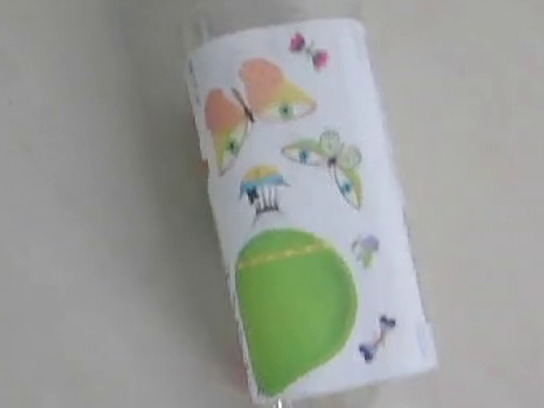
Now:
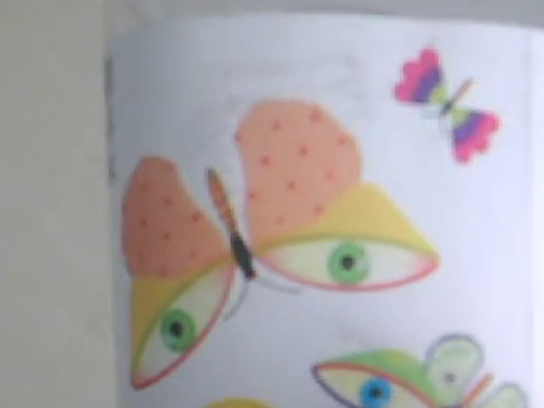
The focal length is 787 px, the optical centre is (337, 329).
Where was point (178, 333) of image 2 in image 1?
moved
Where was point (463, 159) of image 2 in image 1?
moved
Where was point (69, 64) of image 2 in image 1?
out of view
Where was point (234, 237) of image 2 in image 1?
moved
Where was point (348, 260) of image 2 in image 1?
moved
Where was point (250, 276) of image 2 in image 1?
moved
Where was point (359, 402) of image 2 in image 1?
moved
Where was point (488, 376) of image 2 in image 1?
moved
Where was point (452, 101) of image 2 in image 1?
moved
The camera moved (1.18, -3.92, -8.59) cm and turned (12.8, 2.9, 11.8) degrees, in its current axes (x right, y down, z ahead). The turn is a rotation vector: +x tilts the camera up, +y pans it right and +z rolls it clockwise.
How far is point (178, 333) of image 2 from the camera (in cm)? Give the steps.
In image 1: it moved, so can't triangulate
Estimated depth ≈ 8.3 cm
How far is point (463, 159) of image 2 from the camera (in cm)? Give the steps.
In image 1: it moved, so can't triangulate
Estimated depth ≈ 8.0 cm
